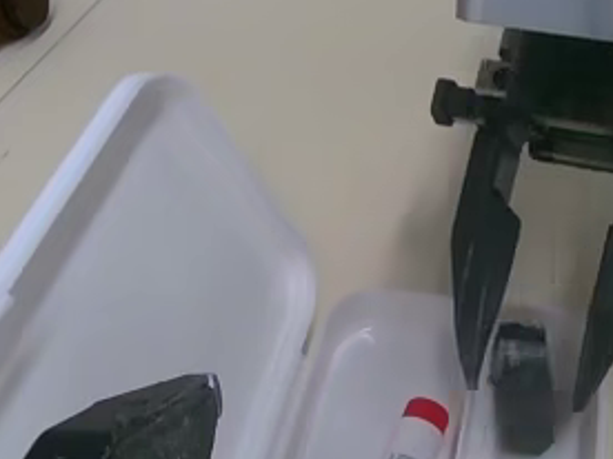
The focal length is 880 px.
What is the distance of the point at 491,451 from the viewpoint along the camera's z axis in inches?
9.23

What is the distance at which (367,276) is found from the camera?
292 millimetres

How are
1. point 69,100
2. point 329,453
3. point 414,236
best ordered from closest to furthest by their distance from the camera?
point 329,453
point 414,236
point 69,100

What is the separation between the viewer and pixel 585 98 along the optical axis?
8.31 inches

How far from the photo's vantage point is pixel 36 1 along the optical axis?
425 millimetres

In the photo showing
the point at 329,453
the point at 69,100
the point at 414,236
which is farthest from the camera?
the point at 69,100

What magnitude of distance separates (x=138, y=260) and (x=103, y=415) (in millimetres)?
129

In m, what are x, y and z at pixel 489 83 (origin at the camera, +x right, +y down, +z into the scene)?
(0.050, -0.040, 0.238)

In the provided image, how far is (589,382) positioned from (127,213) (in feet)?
0.412

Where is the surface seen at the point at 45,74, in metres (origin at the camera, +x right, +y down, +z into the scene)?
(-0.109, -0.065, 0.405)

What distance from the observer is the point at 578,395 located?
23.1cm

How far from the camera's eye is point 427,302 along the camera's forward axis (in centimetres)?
27.7

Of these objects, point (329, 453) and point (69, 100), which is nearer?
point (329, 453)

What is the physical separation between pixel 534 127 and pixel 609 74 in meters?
0.027

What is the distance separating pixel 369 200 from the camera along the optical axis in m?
0.318

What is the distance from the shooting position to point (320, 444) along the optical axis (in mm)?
247

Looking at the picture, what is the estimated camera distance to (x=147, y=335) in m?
0.213

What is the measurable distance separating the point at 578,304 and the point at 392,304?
0.195ft

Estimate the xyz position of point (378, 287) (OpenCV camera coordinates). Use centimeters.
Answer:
(2.4, 1.9, 28.8)

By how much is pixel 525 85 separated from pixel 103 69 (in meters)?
0.234

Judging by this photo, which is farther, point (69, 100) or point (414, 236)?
point (69, 100)

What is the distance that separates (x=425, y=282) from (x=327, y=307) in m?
0.033

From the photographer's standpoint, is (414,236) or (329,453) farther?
(414,236)
